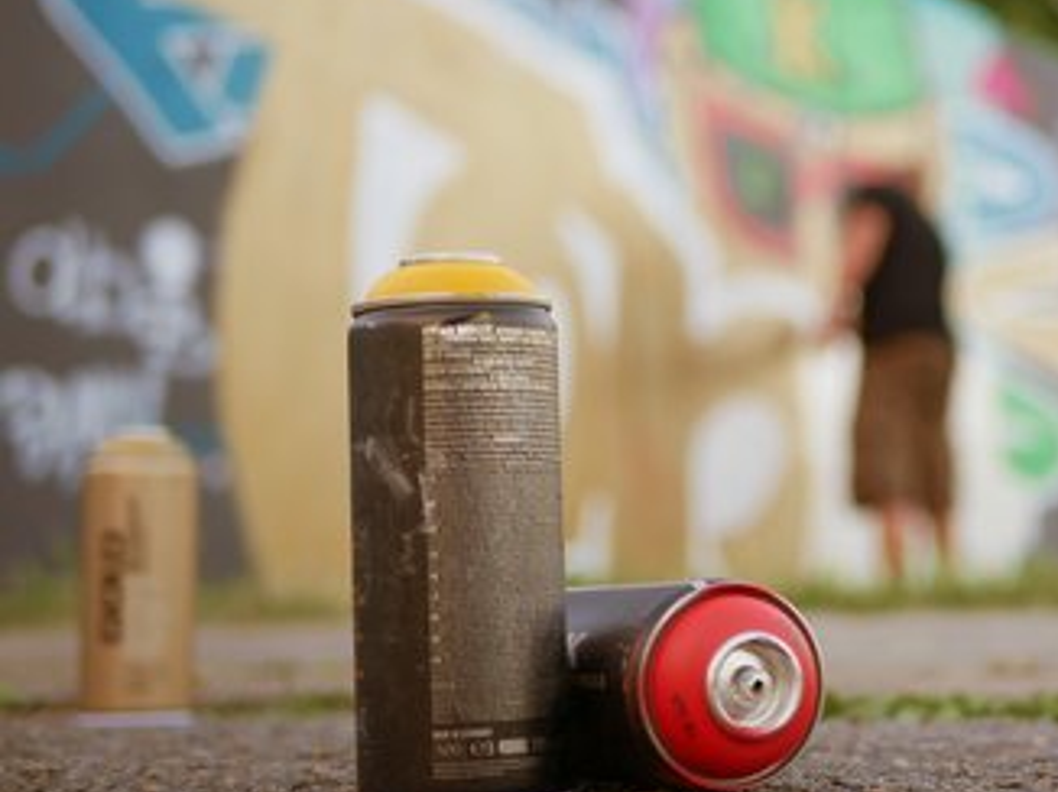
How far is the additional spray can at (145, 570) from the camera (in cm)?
133.5
